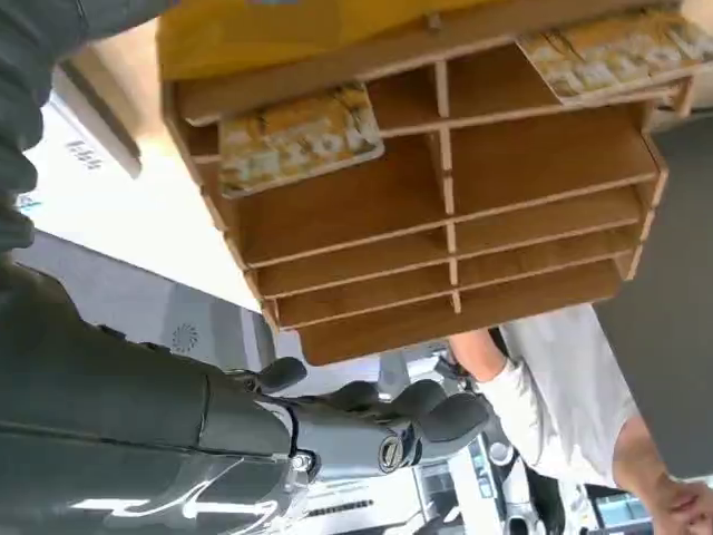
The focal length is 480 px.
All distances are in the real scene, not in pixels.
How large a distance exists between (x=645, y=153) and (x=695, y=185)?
0.544ft

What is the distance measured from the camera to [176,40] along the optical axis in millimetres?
184

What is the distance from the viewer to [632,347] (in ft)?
1.012

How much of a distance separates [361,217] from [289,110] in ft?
0.238

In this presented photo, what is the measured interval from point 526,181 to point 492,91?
0.052 meters

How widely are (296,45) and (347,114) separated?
0.038 metres

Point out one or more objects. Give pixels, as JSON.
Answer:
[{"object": "organizer", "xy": [446, 188]}]

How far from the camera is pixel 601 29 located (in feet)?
0.547

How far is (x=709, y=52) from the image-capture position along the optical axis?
0.496 ft

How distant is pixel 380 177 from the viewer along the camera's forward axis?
0.784 feet

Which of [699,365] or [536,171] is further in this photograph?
[699,365]

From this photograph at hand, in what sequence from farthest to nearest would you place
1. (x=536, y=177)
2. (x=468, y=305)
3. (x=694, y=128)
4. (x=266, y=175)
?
(x=694, y=128) > (x=468, y=305) > (x=536, y=177) > (x=266, y=175)

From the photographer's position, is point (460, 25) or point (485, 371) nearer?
point (460, 25)

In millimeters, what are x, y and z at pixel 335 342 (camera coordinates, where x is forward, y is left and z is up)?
(289, 12, -45)

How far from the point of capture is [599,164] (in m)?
0.229

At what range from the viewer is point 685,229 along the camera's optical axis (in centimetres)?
33.7

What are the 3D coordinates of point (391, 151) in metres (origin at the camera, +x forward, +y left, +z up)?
(0.244, -0.018, 0.059)

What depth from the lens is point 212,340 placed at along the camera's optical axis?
4.686 feet
